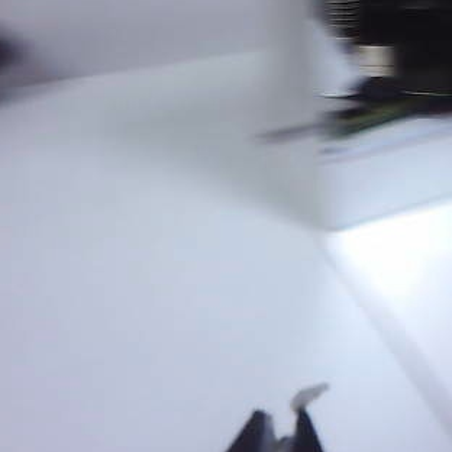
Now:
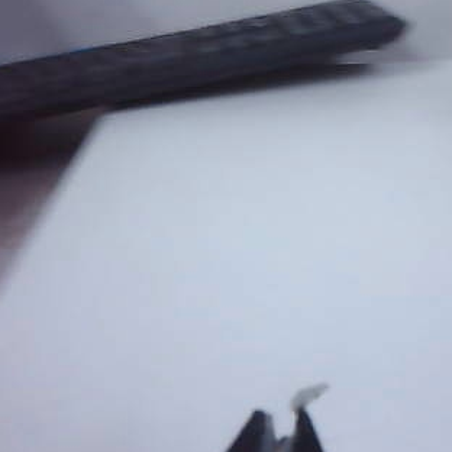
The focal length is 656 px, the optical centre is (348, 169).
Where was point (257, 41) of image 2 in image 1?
out of view
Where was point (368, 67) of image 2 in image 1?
out of view
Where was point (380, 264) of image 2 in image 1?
out of view
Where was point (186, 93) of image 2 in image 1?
out of view
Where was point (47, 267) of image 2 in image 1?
out of view
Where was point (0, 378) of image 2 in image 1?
out of view
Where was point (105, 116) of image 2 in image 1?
out of view
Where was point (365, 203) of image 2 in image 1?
out of view
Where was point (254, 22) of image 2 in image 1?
out of view
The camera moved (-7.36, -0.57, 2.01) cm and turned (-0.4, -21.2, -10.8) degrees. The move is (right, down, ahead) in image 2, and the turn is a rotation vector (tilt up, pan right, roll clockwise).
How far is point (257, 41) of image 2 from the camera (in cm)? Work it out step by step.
In image 1: out of view, so can't triangulate
Depth by eye: about 45.9 cm
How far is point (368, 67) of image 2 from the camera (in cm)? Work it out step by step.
In image 1: out of view, so can't triangulate
Depth by eye: about 50.4 cm
